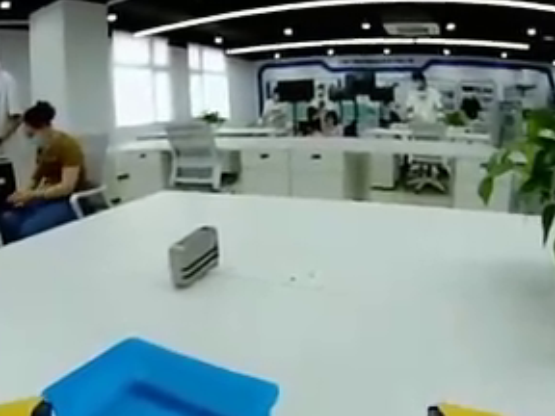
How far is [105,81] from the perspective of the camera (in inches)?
153.89

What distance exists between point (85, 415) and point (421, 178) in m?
4.91

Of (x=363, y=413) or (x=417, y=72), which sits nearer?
(x=363, y=413)

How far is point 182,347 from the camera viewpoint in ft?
1.46

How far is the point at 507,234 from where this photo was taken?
2.693 ft

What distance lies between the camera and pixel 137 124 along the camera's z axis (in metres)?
5.46

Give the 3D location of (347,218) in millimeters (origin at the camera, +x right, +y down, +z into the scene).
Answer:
(171, 26, 982)

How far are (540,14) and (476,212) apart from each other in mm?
5034

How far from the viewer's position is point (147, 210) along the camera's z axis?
1.11 metres

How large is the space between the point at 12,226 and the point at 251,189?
1672 mm

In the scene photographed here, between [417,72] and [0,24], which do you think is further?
[417,72]

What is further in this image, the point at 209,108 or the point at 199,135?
the point at 209,108

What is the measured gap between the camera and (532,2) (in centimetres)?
372.4

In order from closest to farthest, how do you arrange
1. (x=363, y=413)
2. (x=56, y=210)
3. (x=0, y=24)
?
(x=363, y=413), (x=56, y=210), (x=0, y=24)

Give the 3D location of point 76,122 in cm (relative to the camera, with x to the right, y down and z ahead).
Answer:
(-196.3, -85.6, 359.5)

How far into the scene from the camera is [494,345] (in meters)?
0.42

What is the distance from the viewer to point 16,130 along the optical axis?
6.903ft

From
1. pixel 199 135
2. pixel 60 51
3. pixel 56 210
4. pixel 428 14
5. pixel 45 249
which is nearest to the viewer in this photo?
pixel 45 249

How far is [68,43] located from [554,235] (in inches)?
158.98

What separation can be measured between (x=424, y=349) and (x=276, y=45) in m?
5.75

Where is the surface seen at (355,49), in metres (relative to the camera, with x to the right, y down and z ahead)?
(1.160, -2.276, 5.491)

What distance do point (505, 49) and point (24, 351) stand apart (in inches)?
241.74

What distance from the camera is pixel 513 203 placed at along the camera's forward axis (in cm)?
245.6
